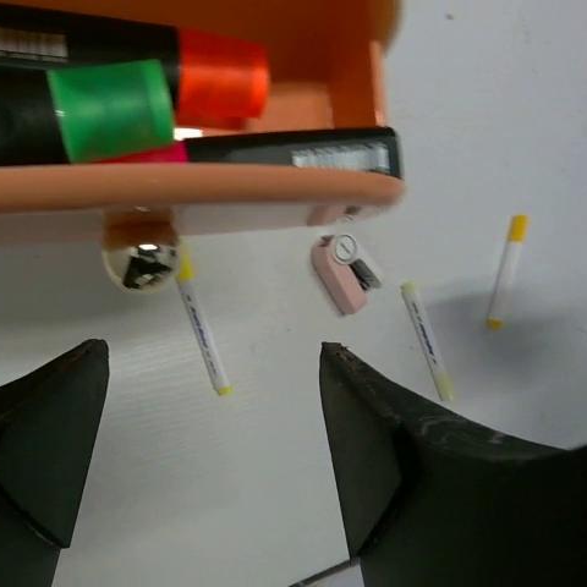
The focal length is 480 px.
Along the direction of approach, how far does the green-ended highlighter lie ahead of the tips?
Approx. 4.5 centimetres.
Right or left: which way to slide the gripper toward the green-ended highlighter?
Left.
